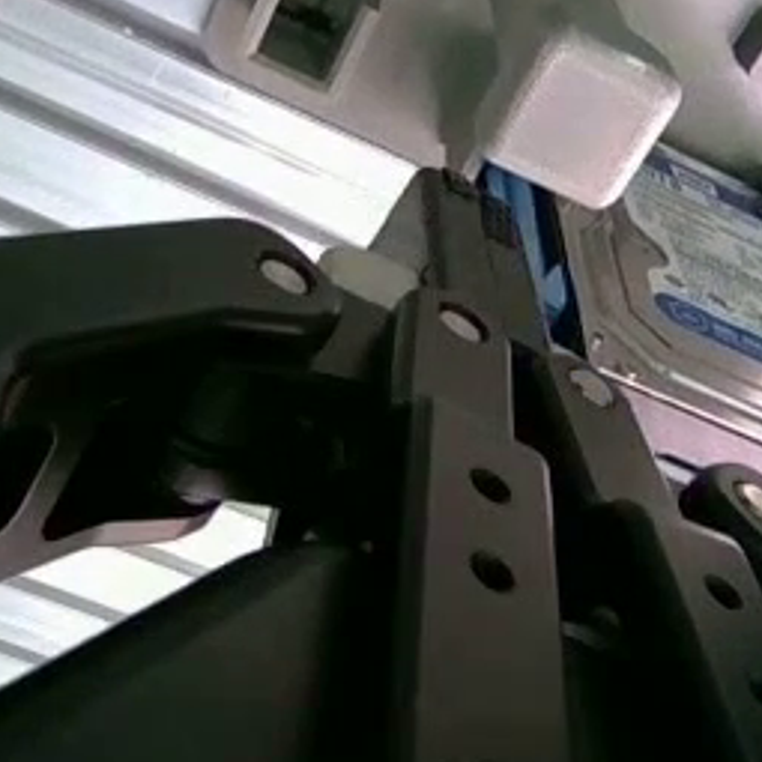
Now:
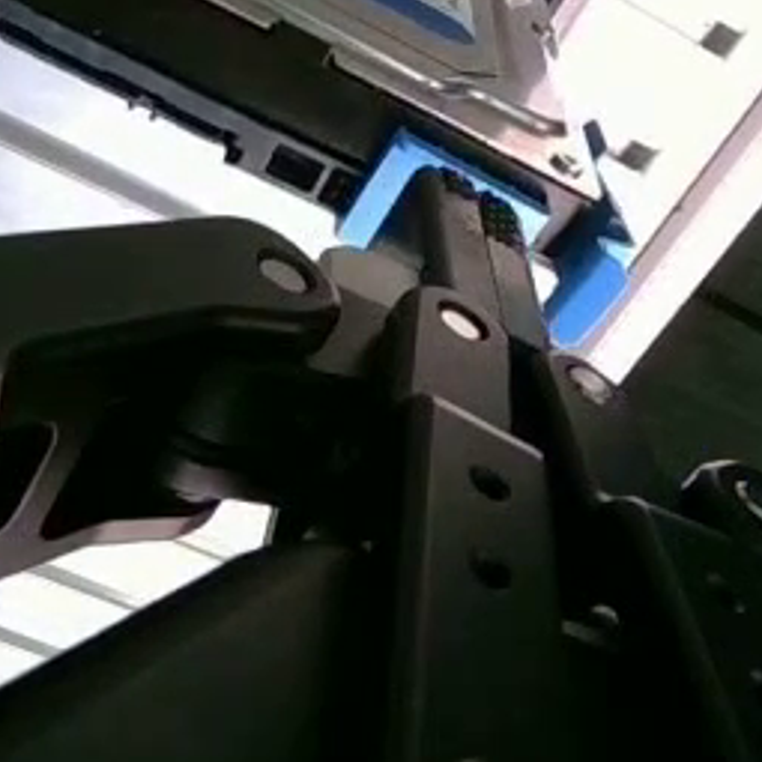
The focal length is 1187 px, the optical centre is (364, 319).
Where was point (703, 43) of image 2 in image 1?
out of view
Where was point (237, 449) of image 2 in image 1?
on the gripper
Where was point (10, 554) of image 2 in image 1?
on the gripper
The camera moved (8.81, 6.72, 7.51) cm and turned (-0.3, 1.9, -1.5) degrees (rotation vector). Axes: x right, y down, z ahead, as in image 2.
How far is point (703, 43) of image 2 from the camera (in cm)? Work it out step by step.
Same point in image 1: out of view, so can't triangulate
Depth by eye ≈ 32.3 cm
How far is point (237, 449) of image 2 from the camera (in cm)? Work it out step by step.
Same point in image 1: it moves with the camera, so can't triangulate
Depth by eye ≈ 11.3 cm
